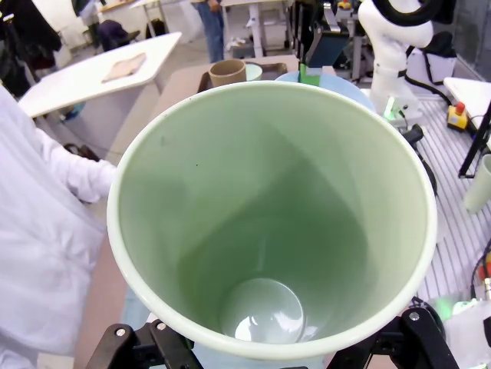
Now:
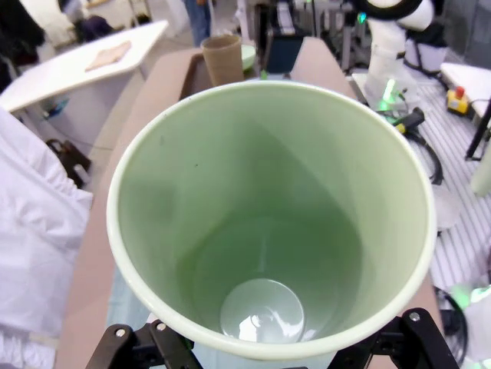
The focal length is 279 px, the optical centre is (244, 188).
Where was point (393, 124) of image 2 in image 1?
hidden
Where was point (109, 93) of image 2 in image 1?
[125, 98]
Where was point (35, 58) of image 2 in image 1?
[52, 62]
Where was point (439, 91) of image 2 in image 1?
[441, 105]
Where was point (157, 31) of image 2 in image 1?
[171, 43]
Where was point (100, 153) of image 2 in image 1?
[116, 157]
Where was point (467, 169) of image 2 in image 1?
[462, 185]
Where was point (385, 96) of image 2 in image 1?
[386, 113]
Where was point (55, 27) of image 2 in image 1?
[71, 30]
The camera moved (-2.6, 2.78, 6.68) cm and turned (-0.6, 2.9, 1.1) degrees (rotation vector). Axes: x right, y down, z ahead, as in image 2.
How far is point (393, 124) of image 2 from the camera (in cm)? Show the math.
Same point in image 1: hidden, so can't triangulate
Depth ≈ 71.0 cm
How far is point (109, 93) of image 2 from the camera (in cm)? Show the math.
Same point in image 1: (125, 98)
Lens distortion: too large to triangulate
Depth ≈ 270.6 cm
